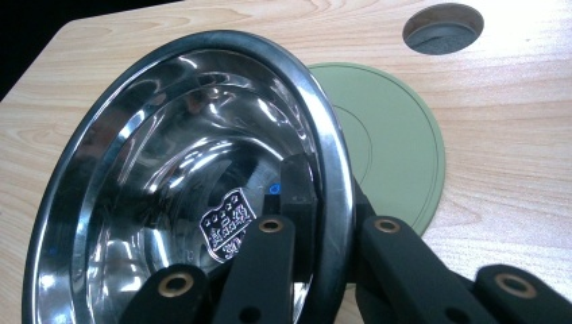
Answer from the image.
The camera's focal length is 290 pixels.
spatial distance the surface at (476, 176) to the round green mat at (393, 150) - 44 millimeters
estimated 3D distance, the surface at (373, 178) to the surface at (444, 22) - 144 millimeters
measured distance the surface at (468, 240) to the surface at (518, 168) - 46 millimeters
